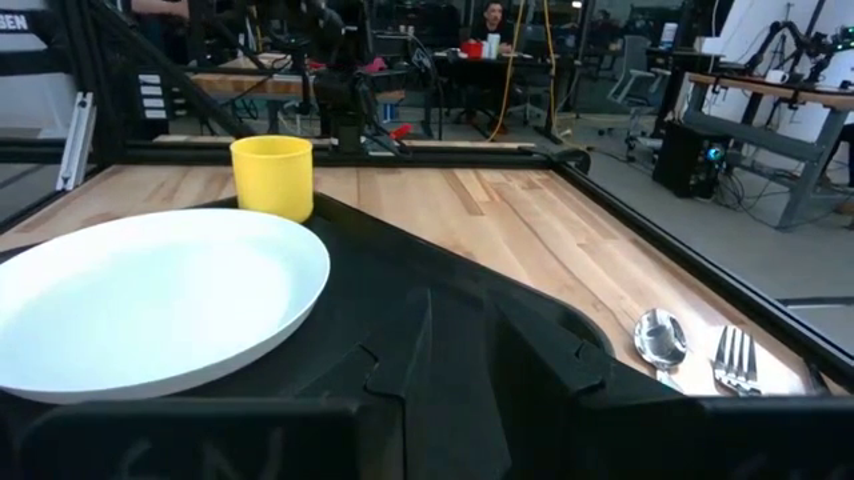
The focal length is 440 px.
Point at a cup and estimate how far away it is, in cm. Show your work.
Pixel: (271, 158)
Endpoints: (235, 179), (311, 179)
Apparent span = 311 - 235 = 76 px
True span ~ 8.1 cm
Depth = focal length * true span / apparent span = 440 * 8.1 / 76 = 46.9 cm
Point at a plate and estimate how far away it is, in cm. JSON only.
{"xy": [152, 300], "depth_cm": 36.3}
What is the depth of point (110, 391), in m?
0.248
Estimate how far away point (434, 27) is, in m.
3.656
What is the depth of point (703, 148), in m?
2.931
